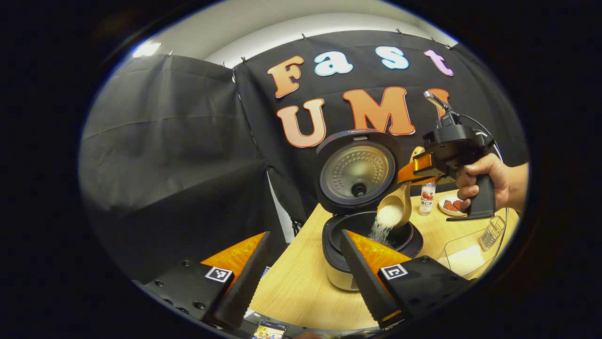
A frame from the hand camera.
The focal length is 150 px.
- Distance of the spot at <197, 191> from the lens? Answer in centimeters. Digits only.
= 59.2
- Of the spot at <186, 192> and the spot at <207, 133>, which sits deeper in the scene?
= spot at <207, 133>
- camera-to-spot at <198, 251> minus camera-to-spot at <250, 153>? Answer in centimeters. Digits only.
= -49.2
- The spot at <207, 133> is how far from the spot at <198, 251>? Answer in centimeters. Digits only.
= 71.7
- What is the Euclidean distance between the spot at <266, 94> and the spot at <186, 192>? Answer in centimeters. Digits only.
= 87.1
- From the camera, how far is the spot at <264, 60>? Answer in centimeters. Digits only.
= 83.5
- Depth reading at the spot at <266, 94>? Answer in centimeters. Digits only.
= 92.7
